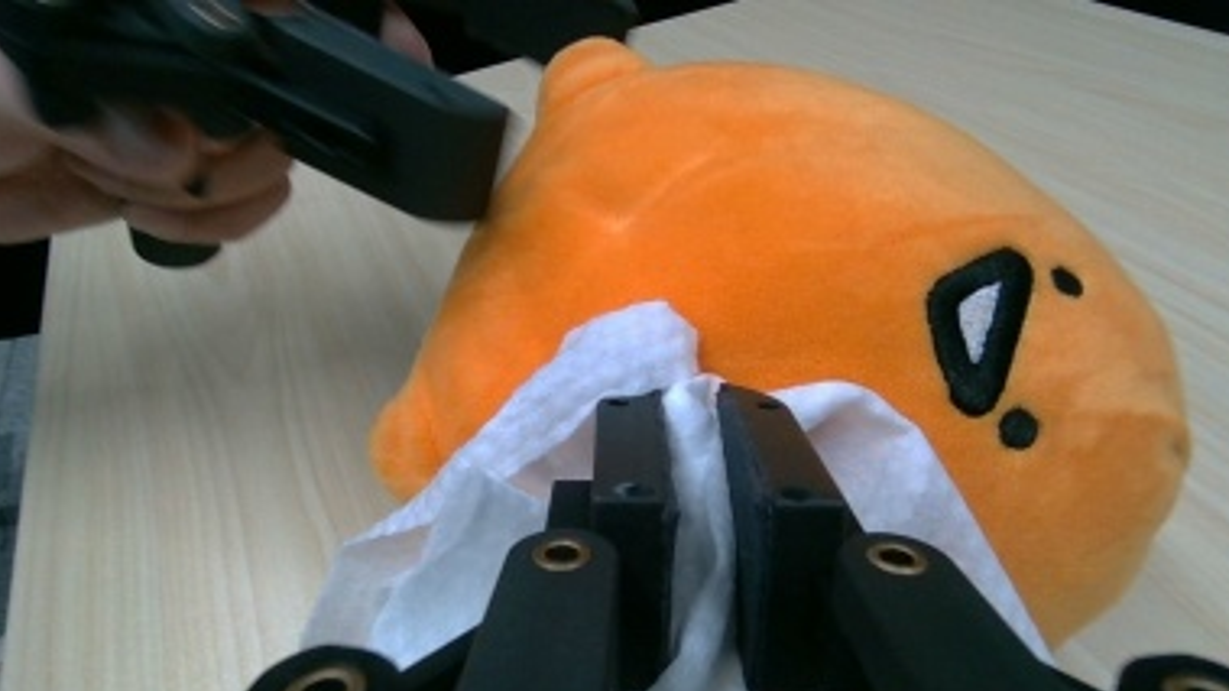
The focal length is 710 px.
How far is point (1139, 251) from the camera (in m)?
0.261
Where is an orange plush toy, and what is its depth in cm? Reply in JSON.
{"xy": [747, 193], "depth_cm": 12.3}
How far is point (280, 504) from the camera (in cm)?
20.7
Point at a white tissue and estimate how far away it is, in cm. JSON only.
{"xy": [416, 608], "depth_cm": 8.5}
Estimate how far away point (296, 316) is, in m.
0.273
